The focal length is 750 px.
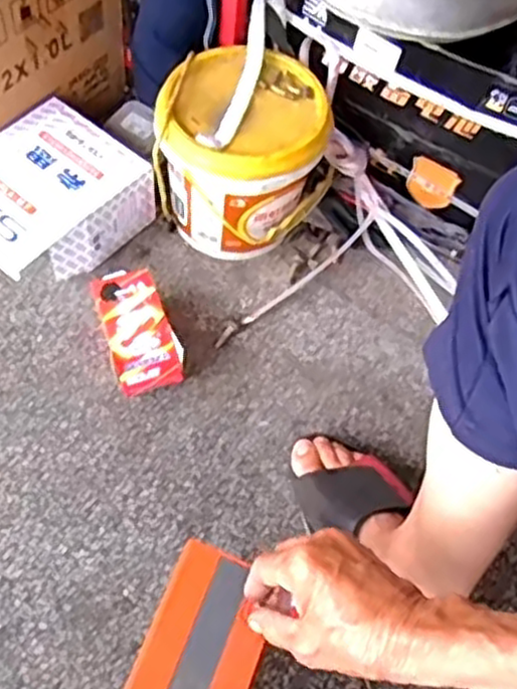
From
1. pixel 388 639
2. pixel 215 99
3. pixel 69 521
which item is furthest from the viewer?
pixel 215 99

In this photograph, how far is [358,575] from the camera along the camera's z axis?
43.7 centimetres

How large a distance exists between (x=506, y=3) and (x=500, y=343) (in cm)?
43.8

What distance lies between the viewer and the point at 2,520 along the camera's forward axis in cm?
68.1

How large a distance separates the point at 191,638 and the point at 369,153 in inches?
22.80

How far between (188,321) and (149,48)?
0.30 metres

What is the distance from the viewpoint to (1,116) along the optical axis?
0.79m

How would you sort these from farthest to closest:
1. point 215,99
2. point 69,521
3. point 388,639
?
point 215,99, point 69,521, point 388,639

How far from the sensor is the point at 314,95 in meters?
0.77

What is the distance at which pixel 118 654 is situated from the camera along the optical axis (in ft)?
2.09

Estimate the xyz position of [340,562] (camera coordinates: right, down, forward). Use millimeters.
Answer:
(47, 127, 438)

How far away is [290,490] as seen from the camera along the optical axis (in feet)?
2.37

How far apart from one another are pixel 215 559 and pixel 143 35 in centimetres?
56.2

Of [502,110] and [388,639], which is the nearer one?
[388,639]

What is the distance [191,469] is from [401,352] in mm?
262

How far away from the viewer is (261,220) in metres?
0.80

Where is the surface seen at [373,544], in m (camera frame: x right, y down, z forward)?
(0.092, 0.161, 0.609)

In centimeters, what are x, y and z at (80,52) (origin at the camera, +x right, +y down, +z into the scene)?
(-20.4, -33.5, 84.6)

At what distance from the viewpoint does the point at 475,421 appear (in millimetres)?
447

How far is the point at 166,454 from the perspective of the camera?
2.398 feet

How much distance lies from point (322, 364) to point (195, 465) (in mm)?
177

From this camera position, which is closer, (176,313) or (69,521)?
(69,521)
